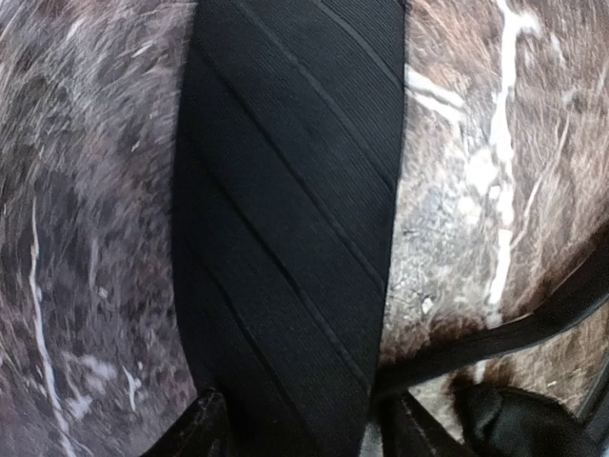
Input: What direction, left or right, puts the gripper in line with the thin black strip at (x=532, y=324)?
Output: Right.
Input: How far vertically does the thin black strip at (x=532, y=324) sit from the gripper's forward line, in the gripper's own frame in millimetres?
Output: 22 mm up.
